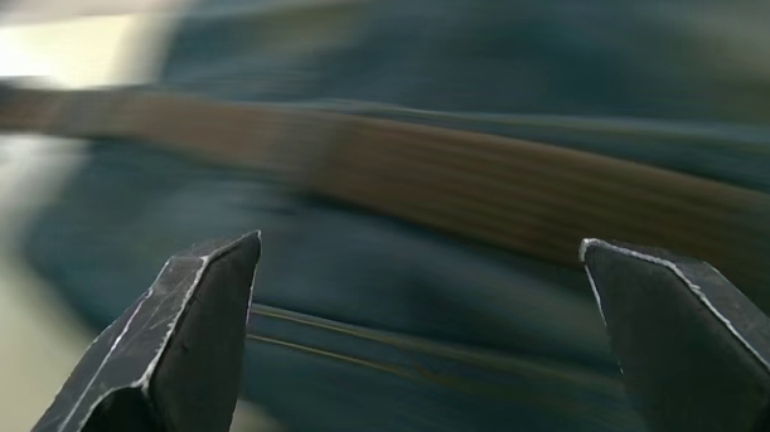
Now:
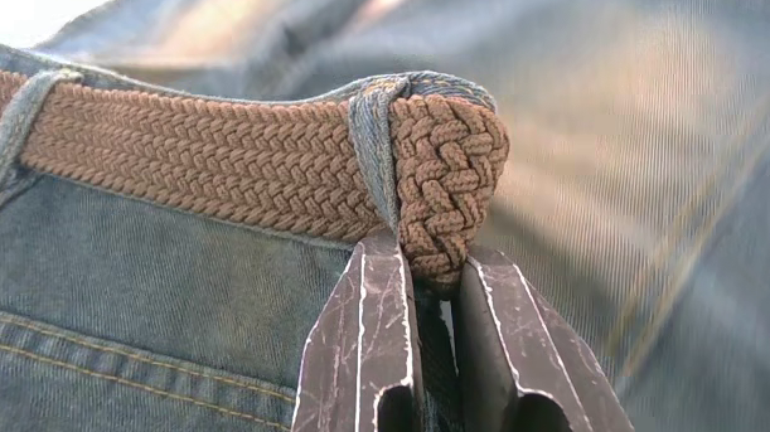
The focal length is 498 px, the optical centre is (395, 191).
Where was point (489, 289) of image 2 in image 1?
on the gripper
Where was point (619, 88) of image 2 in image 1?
out of view
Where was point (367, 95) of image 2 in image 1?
moved
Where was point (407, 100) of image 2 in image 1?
moved
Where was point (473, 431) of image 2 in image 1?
on the gripper
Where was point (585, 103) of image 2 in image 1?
out of view
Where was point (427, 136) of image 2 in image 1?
moved
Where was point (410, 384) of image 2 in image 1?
on the gripper
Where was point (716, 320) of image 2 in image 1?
out of view
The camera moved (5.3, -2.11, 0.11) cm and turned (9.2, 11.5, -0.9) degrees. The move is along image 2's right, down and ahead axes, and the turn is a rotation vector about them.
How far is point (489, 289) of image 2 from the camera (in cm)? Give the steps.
In image 1: it moves with the camera, so can't triangulate
Depth by eye ≈ 7.3 cm
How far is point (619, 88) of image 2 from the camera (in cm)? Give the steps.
In image 1: out of view, so can't triangulate
Depth by eye ≈ 20.2 cm
